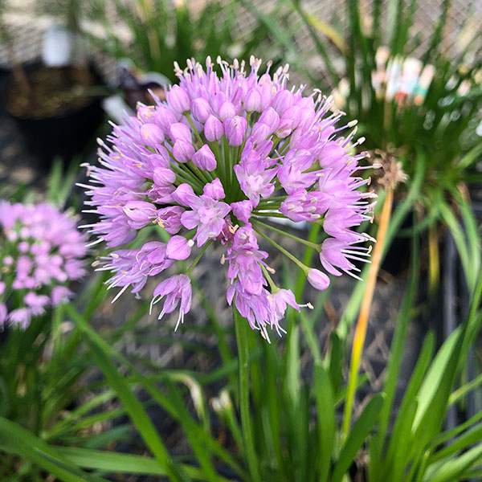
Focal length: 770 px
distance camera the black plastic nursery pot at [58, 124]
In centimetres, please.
~118.8 centimetres

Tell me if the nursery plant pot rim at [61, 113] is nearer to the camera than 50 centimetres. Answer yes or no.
no

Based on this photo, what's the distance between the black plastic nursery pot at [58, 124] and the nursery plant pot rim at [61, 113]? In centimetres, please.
~1.9 centimetres

